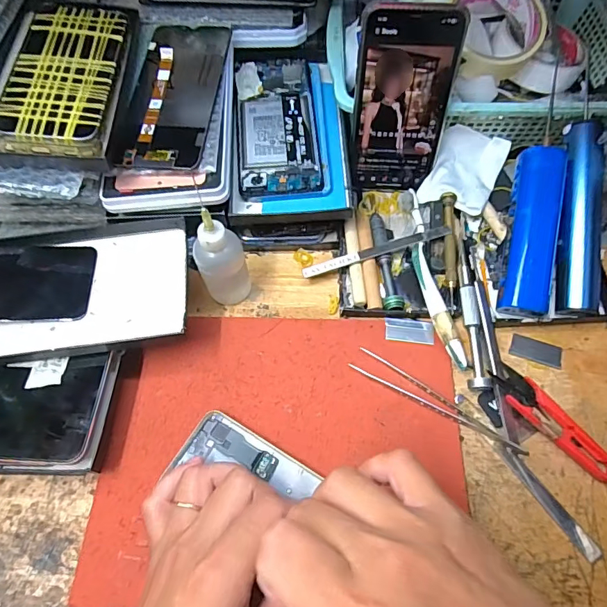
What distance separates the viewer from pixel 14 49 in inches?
13.98

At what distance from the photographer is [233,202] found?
0.387 m

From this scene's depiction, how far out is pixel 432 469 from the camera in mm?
314

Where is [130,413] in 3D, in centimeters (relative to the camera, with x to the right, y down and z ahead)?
(-12.9, 8.2, 33.9)

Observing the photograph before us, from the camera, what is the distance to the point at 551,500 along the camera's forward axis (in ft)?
1.019

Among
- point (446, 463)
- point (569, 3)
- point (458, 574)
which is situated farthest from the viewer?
point (569, 3)

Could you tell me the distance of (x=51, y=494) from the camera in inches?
12.54

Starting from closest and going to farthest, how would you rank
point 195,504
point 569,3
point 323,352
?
point 195,504
point 323,352
point 569,3

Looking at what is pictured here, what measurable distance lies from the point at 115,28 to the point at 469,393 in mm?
406

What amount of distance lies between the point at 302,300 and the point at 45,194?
206 millimetres

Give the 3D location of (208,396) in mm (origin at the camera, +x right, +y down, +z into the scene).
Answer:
(-71, 70, 344)

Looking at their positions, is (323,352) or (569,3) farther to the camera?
(569,3)

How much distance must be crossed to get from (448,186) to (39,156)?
1.070ft

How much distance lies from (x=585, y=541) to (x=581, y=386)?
0.352ft

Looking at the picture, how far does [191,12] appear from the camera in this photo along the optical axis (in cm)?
40.9

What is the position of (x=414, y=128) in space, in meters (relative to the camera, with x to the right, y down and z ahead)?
(0.093, -0.147, 0.382)

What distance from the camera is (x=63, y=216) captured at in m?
0.376

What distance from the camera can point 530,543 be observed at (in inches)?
11.76

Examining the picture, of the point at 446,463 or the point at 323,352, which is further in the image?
the point at 323,352

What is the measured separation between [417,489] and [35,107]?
35.5 cm

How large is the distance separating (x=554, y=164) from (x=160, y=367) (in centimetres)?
34.5

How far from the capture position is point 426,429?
0.326 meters

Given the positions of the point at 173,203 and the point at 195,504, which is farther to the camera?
the point at 173,203
